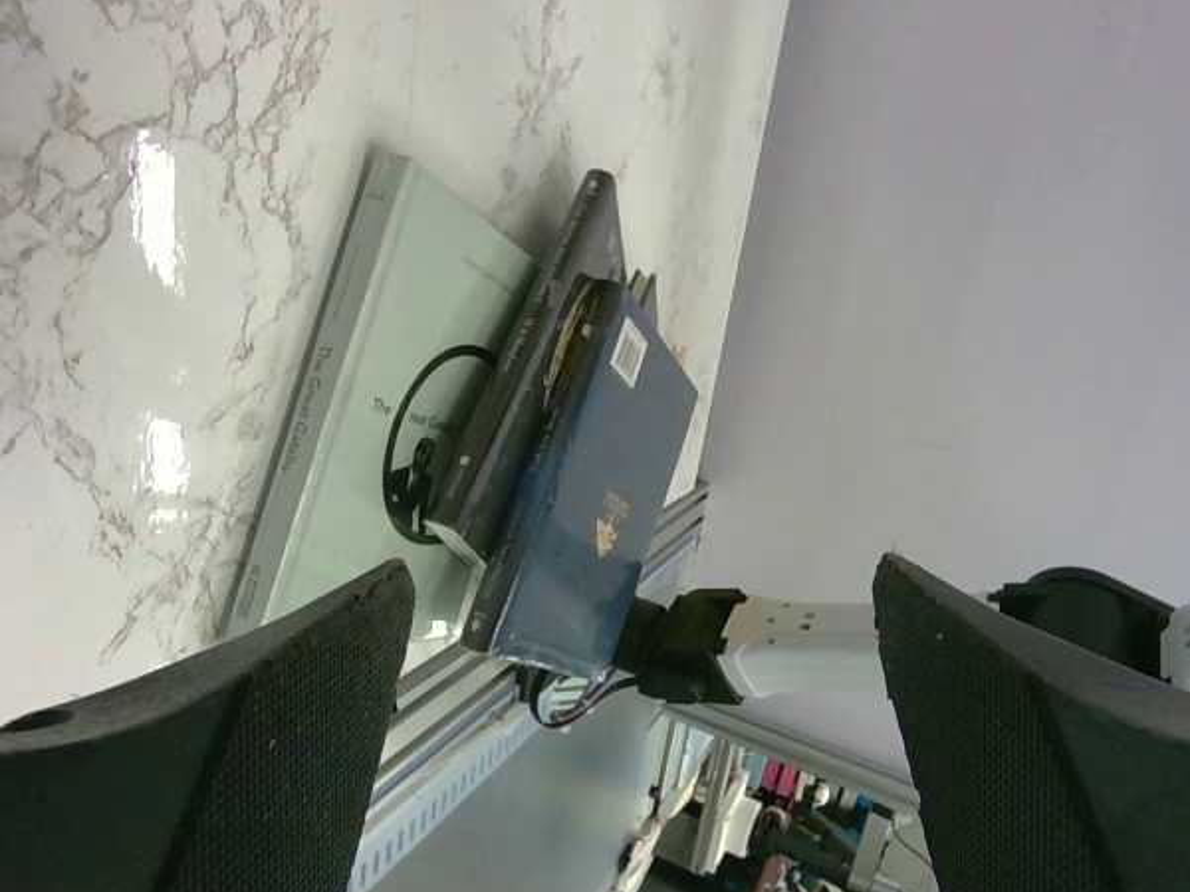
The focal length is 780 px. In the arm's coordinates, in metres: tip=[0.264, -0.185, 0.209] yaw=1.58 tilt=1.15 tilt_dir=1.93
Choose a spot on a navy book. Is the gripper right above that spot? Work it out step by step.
Navy book: at (552, 599)
Going straight down, the gripper lands at: (10, 382)
Gap right in the picture ≈ 0.172 m
Gap up in the picture ≈ -0.197 m
Picture right, in the arm's axes = (cos(yaw), sin(yaw)) = (cos(1.58), sin(1.58)) = (-0.009, 1.000)
Picture up, in the arm's axes = (-sin(yaw), cos(yaw)) = (-1.000, -0.009)
Move = gap right × picture right + gap up × picture up = 0.172 × (-0.009, 1.000) + (-0.197) × (-1.000, -0.009) = (0.195, 0.174) m
New position = tip + move = (0.264, -0.185) + (0.195, 0.174) = (0.459, -0.011) m
Distance to move = √(0.195² + 0.174²) = 0.261 m
Lined up (within 0.02 m)? 0.261 ≥ 0.02, so no
